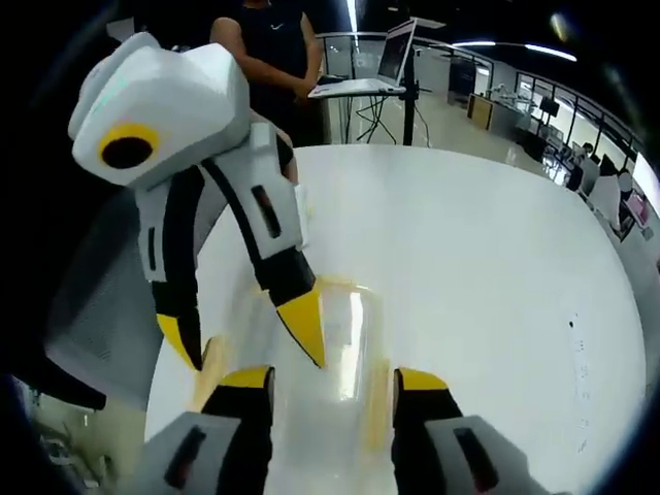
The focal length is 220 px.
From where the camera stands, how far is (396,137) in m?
2.353

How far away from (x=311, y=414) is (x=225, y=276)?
0.204m

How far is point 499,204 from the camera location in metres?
0.329

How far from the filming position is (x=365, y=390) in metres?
0.176

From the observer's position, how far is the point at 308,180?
15.59 inches

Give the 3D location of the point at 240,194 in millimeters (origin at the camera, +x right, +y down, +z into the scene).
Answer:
(-44, -34, 94)

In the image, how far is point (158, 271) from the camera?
97 mm

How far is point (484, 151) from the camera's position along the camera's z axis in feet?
7.532

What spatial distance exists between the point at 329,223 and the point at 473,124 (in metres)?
5.180

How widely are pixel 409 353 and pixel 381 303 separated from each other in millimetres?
63

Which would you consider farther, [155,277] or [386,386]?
[386,386]

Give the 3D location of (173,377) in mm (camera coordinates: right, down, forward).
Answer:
(-191, 138, 182)

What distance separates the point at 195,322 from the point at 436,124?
13.906 ft

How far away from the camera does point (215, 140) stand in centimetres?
6.9

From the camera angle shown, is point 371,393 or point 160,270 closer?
point 160,270

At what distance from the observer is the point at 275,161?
93mm

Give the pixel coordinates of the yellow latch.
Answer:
(211, 366)

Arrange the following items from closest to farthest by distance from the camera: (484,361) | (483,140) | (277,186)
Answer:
1. (277,186)
2. (484,361)
3. (483,140)
